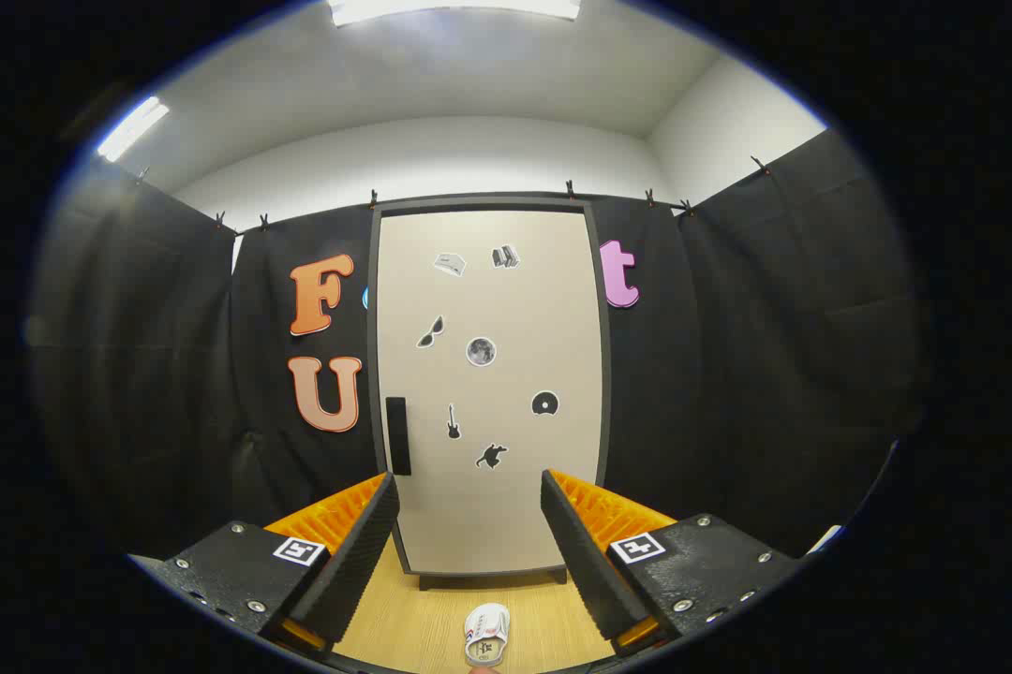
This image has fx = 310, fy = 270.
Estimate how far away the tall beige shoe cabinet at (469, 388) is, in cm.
45.7
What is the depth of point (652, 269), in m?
1.046
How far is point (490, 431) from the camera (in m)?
0.428
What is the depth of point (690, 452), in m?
0.986
